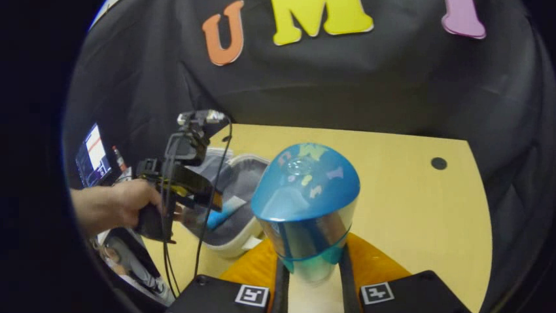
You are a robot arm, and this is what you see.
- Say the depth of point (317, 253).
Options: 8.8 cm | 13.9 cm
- 8.8 cm
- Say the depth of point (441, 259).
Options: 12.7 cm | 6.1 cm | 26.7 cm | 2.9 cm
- 26.7 cm
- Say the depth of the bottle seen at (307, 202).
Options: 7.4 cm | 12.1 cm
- 7.4 cm
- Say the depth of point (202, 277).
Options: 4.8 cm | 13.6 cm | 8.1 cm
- 8.1 cm
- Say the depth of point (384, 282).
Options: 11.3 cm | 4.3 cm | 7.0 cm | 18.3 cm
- 7.0 cm
